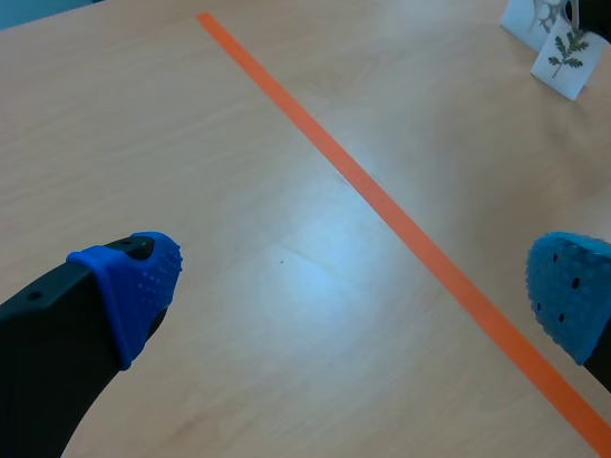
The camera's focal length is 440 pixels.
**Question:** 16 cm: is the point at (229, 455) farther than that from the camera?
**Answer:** yes

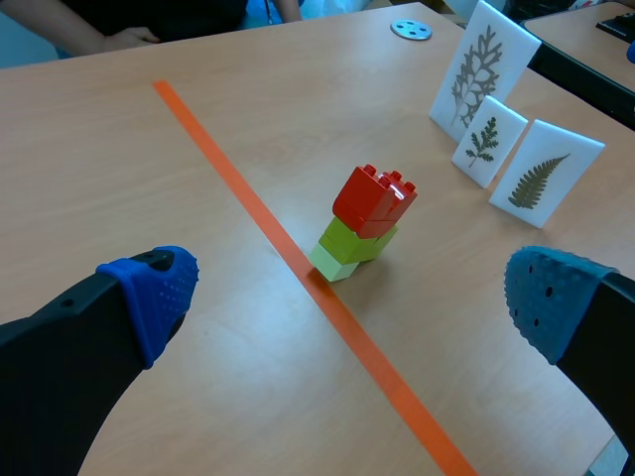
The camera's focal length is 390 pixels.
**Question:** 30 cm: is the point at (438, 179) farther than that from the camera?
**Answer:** yes

